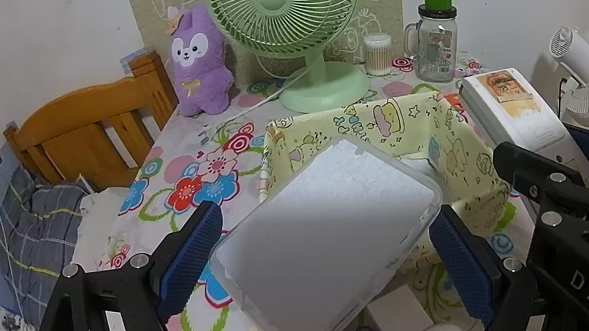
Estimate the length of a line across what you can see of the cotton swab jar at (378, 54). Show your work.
Actual size: about 8.8 cm
Edges: (378, 33), (378, 76)
Apparent size = 76 - 33 = 43 px
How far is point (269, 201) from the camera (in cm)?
10.8
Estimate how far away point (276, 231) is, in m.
0.098
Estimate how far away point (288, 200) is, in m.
0.106
